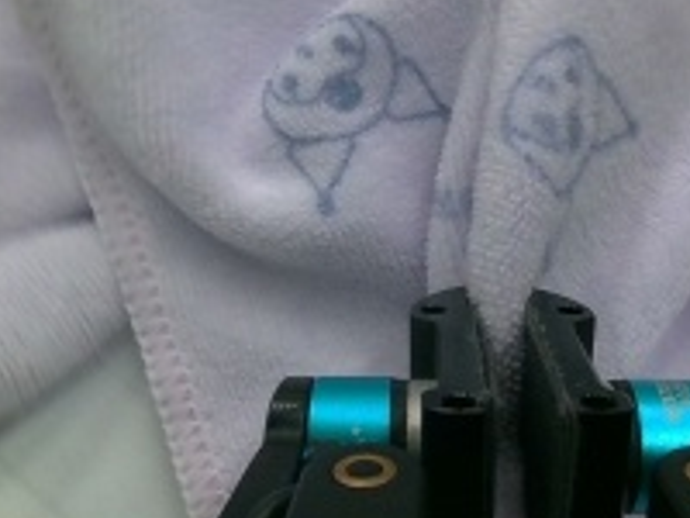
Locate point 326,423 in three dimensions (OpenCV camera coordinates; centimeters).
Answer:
(-0.2, 1.8, 8.3)

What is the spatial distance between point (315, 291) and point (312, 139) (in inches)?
0.83

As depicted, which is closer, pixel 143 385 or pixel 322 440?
pixel 322 440

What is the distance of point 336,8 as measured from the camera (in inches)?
4.63

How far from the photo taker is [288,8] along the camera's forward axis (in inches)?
4.56

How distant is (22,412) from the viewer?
0.388ft

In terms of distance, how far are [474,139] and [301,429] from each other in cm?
5.0

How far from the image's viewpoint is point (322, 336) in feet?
0.339

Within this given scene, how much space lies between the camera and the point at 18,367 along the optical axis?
11.8 centimetres

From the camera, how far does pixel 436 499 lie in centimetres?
7.6

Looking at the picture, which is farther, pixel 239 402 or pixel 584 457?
pixel 239 402

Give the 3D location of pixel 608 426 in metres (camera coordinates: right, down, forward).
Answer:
(0.026, 0.017, 0.071)

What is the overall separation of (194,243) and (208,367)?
0.018m

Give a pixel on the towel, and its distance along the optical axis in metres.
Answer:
(381, 94), 0.110 metres

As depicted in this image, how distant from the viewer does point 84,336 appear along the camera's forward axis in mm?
112

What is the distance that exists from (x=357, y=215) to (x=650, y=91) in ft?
0.167

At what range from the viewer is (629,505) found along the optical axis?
0.075 metres
